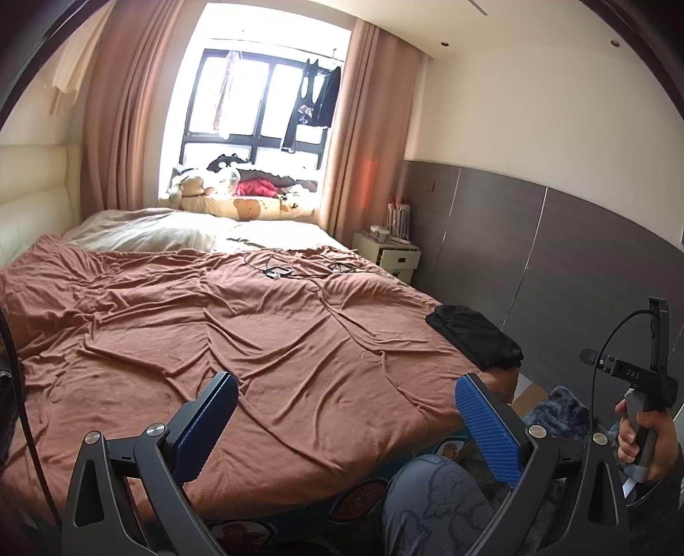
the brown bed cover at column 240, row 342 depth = 61.3 centimetres
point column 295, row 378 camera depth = 53.2 centimetres
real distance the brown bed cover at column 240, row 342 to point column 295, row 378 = 18.4 centimetres
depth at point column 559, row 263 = 109.6 centimetres
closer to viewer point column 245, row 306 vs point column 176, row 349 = Point column 176, row 349
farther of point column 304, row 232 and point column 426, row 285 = Point column 426, row 285
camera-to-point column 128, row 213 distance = 107.1 centimetres
